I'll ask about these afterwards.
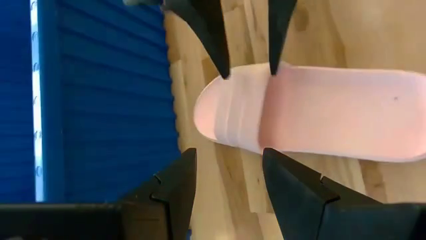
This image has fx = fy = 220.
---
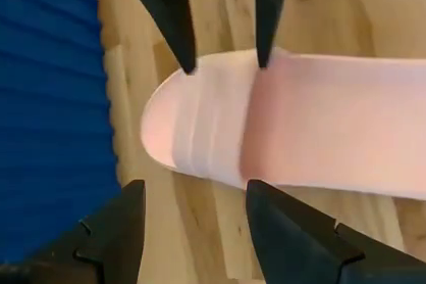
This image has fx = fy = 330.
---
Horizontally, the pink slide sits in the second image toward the right.
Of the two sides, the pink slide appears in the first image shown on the right.
